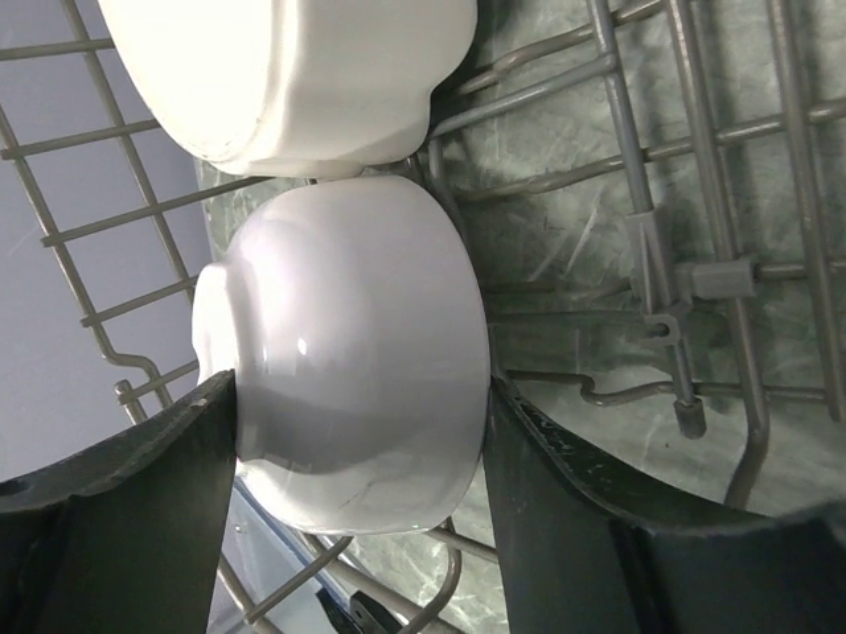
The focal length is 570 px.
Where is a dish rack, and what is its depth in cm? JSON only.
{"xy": [669, 283], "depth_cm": 12.9}
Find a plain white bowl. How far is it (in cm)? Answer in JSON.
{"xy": [339, 311], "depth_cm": 12.3}
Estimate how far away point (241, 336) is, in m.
0.131
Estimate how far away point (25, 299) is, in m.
0.336
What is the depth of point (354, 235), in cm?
13.1
